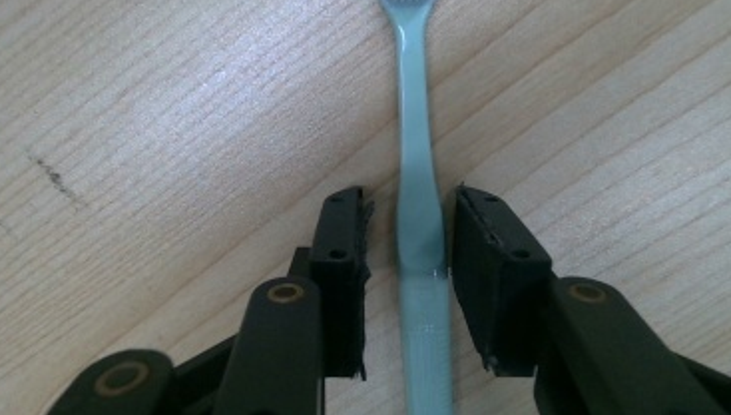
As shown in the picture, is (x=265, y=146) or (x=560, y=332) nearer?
(x=560, y=332)

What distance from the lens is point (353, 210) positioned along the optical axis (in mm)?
84

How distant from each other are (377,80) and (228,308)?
72 mm

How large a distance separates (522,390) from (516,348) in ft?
0.19

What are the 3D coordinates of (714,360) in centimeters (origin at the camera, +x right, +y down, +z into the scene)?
(9.6, 4.2, 12.0)

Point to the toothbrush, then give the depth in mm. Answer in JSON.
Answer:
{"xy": [415, 148], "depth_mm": 101}

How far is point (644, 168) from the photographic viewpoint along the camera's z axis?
10.4cm

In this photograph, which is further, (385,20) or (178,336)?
(178,336)

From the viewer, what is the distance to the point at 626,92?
0.10 metres

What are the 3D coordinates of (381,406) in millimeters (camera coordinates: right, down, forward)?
(5, 58, 128)

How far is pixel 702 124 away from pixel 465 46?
5.9cm

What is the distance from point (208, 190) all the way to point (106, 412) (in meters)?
0.06

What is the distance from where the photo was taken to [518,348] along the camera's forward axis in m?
0.08

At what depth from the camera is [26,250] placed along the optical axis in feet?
0.37

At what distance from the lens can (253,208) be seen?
10.9 centimetres

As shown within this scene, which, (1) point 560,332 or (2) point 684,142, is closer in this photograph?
(1) point 560,332

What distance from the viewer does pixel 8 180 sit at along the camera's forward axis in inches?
4.25

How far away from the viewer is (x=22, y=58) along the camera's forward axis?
99 mm
